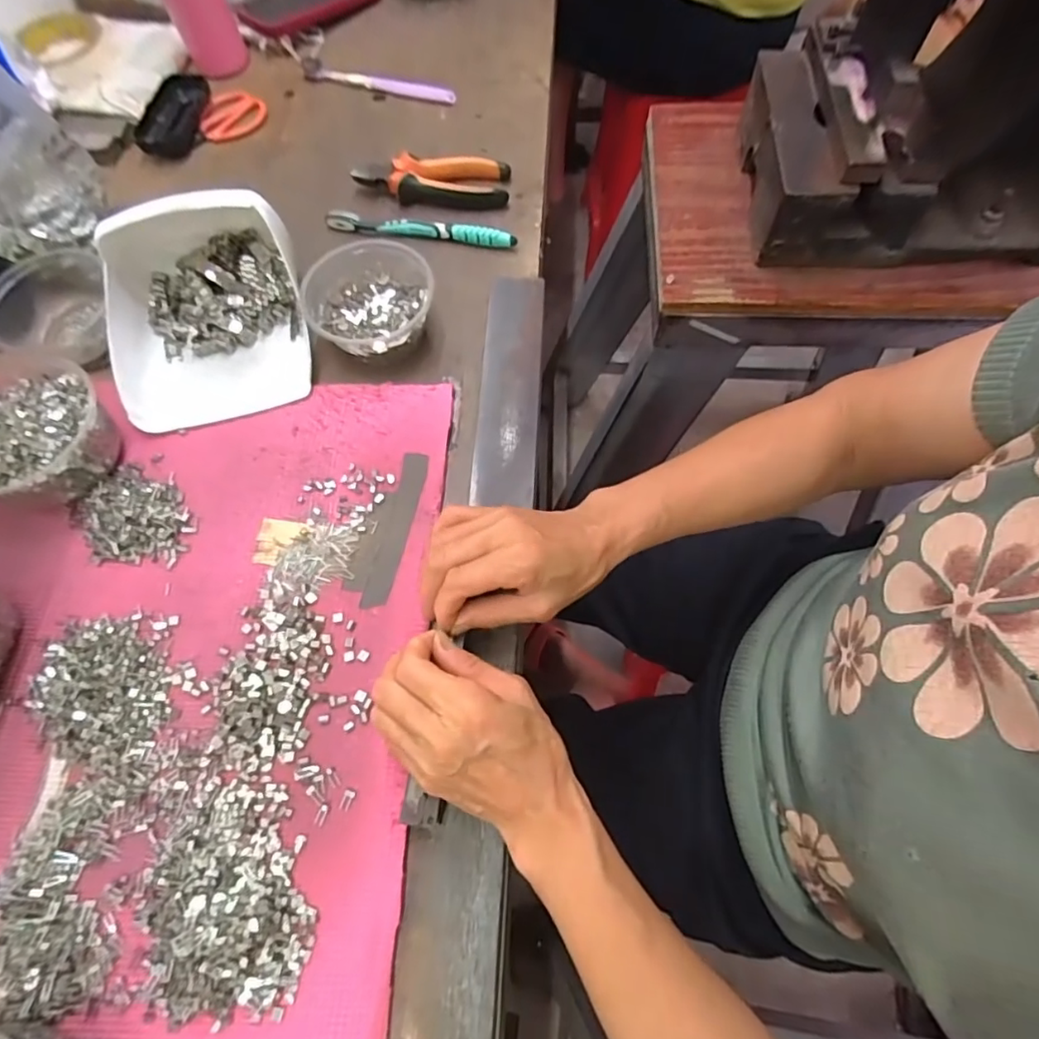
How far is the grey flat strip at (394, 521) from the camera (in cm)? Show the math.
Opposite edges: (413, 453), (366, 609)
Physical size across the line of sight ≈ 12.1 cm
Apparent size = √((413 - 366)² + (609 - 453)²) = 163 px
Focal length ≈ 570 px
Distance = focal length · physical size / apparent size = 570 · 12.1 / 163 = 42.3 cm
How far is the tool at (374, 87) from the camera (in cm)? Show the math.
Opposite edges: (305, 72), (456, 98)
Physical size across the line of sight ≈ 17.2 cm
Apparent size = √((456 - 305)² + (98 - 72)²) = 153 px
Distance = focal length · physical size / apparent size = 570 · 17.2 / 153 = 64.1 cm
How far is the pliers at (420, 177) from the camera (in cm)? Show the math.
Opposite edges: (350, 172), (509, 182)
Physical size across the line of sight ≈ 15.8 cm
Apparent size = √((509 - 350)² + (182 - 172)²) = 159 px
Distance = focal length · physical size / apparent size = 570 · 15.8 / 159 = 56.6 cm
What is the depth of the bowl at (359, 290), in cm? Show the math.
Opposite edges: (300, 294), (433, 294)
Physical size across the line of sight ≈ 11.3 cm
Apparent size = 433 - 300 = 133 px
Distance = focal length · physical size / apparent size = 570 · 11.3 / 133 = 48.4 cm
